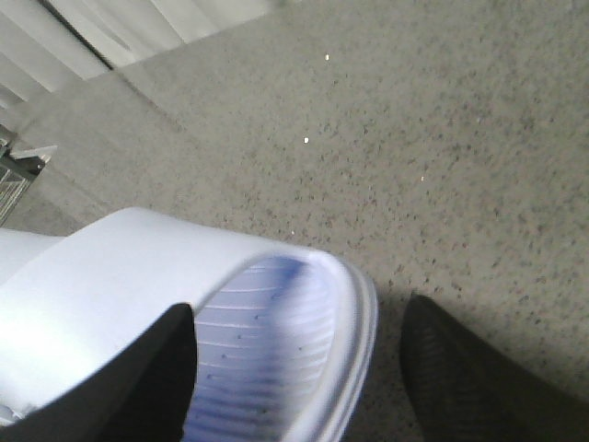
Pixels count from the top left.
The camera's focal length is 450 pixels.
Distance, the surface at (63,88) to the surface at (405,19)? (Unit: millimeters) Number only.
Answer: 851
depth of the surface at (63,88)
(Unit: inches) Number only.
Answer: 39.2
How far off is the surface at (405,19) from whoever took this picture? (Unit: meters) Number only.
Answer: 0.410
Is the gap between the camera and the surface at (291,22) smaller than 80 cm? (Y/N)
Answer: Y
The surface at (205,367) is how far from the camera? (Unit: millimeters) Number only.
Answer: 198
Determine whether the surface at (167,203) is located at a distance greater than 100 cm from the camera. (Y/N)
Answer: N
